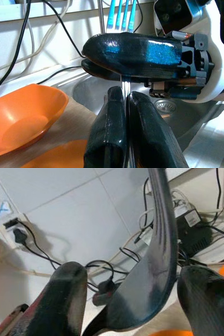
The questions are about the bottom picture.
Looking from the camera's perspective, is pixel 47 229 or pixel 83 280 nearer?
pixel 83 280

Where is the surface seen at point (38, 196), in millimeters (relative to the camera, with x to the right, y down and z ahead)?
(-225, -171, 686)

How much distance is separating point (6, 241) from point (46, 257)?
0.394 feet

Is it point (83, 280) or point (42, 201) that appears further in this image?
point (42, 201)

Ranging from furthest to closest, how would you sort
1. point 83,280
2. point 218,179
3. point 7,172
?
point 7,172 > point 218,179 > point 83,280

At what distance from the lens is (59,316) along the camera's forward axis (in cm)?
6.3

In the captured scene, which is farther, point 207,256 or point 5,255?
point 5,255

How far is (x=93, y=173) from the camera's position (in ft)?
2.452

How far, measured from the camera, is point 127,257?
77.1cm

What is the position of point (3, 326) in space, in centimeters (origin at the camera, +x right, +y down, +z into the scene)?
(-7.8, 5.4, 16.1)

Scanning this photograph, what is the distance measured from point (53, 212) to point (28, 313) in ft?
2.205

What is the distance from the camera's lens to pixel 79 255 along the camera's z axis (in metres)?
0.729

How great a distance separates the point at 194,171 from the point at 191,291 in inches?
22.30

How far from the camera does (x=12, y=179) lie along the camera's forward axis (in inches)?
26.04

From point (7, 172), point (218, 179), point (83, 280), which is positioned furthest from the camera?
point (7, 172)

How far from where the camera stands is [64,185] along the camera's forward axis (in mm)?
716

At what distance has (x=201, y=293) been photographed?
0.247 ft

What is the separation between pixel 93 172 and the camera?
2.454 feet

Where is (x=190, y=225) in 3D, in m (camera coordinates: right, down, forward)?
(0.206, -0.069, 0.586)

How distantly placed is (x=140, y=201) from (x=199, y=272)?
2.414 feet

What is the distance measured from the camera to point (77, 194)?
73.0 cm

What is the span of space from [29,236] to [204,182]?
1.663ft

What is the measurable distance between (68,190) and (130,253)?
0.287 metres
